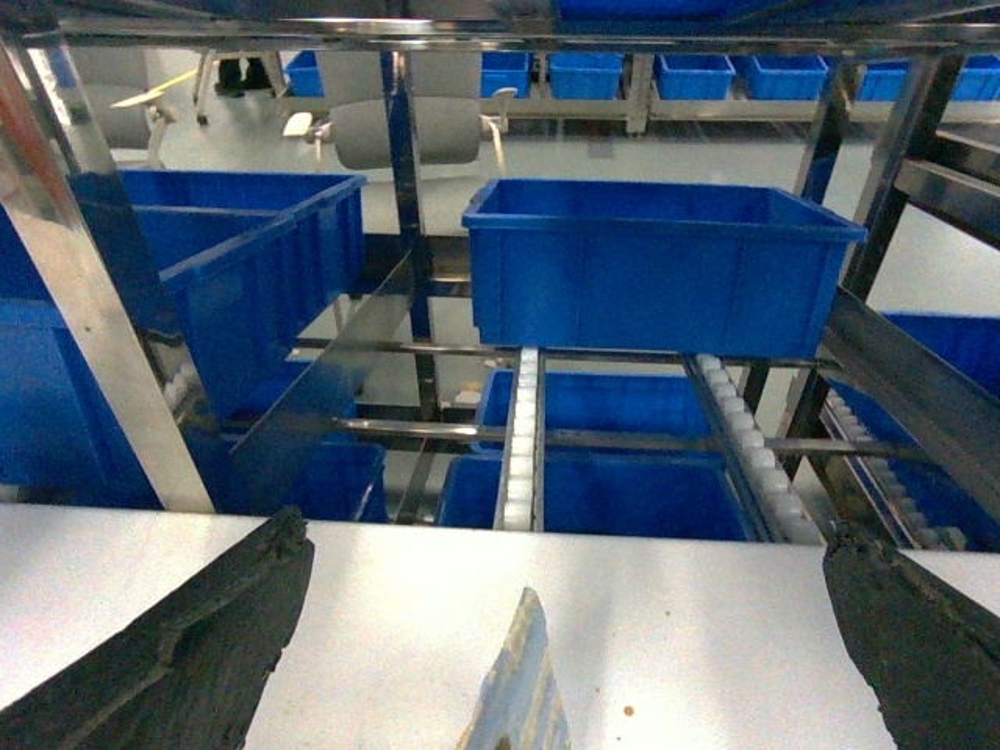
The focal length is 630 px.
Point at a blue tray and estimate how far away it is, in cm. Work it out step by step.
Location: (721, 269)
Endpoints: (472, 259), (837, 275)
Span in pixels = √((837 - 472)² + (275 - 259)²) = 365 px
Actual span ≈ 44.0 cm
Depth = focal length × actual span / span in pixels = 630 × 44.0 / 365 = 75.9 cm
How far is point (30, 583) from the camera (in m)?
0.383
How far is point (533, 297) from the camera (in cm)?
77.8
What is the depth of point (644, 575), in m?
0.384
